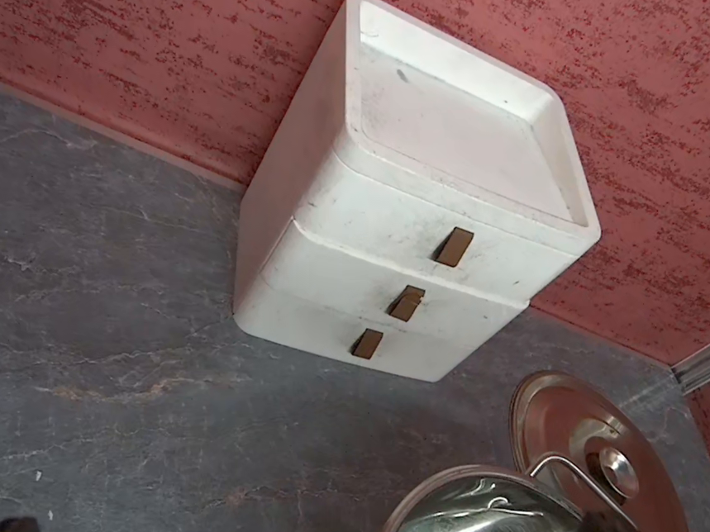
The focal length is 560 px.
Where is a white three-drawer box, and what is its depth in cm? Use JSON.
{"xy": [417, 213], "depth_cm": 46.8}
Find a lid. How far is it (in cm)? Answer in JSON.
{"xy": [566, 420], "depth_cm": 71.0}
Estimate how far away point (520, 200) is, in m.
0.505
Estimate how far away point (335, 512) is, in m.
0.507
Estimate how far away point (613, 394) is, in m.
0.808
